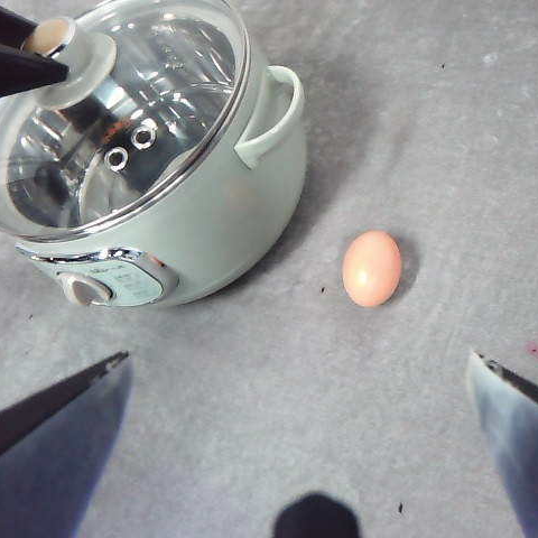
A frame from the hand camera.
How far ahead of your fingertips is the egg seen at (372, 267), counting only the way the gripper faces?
about 214 mm
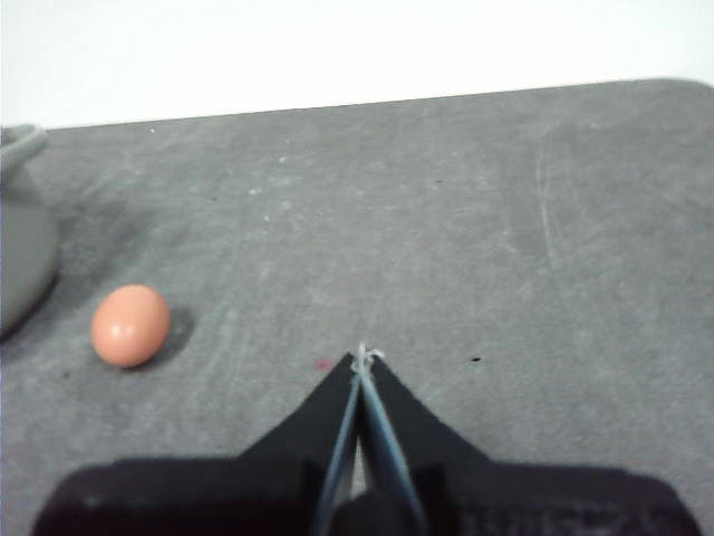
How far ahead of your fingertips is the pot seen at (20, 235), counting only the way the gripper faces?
about 196 mm
